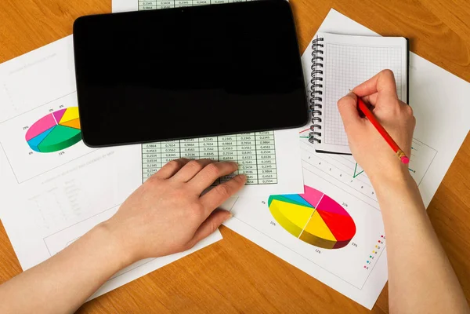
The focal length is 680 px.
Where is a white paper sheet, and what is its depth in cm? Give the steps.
Pixel: (356, 184)
Edges: (300, 268), (448, 73)
Apparent span = sqrt((448 - 300)^2 + (268 - 73)^2) = 245 px
True span: about 26.7 cm
Distance = focal length * true span / apparent span = 680 * 26.7 / 245 = 74.1 cm
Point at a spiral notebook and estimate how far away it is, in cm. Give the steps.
Pixel: (346, 75)
Edges: (309, 140), (379, 38)
Apparent span = sqrt((379 - 309)^2 + (140 - 38)^2) = 124 px
True span: about 14.0 cm
Distance = focal length * true span / apparent span = 680 * 14.0 / 124 = 76.8 cm
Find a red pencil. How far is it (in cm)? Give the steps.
Pixel: (382, 131)
Edges: (357, 98), (407, 162)
Apparent span = sqrt((407 - 357)^2 + (162 - 98)^2) = 81 px
True span: about 8.2 cm
Distance = focal length * true span / apparent span = 680 * 8.2 / 81 = 68.8 cm
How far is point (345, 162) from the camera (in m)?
0.750
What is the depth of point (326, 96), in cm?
76.3
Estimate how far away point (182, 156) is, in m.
0.747
